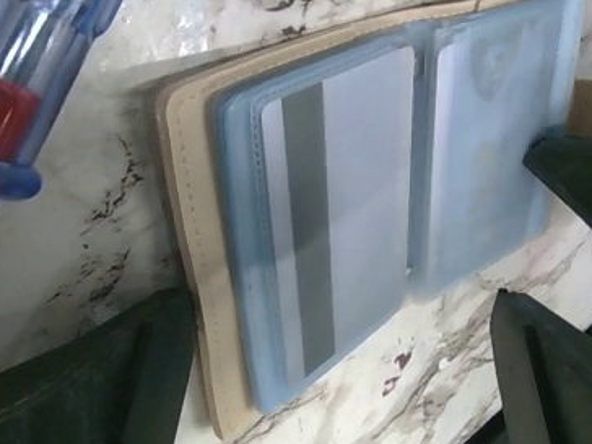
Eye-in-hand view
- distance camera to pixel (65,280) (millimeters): 137
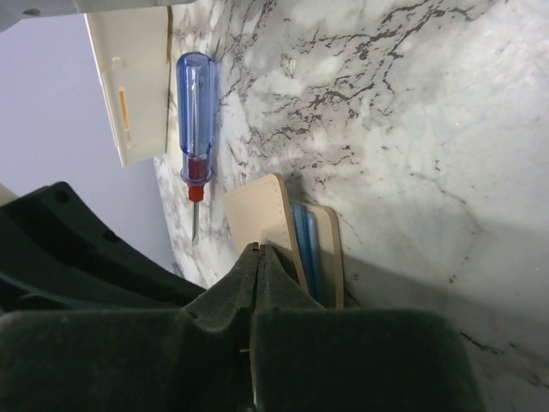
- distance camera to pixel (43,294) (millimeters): 143
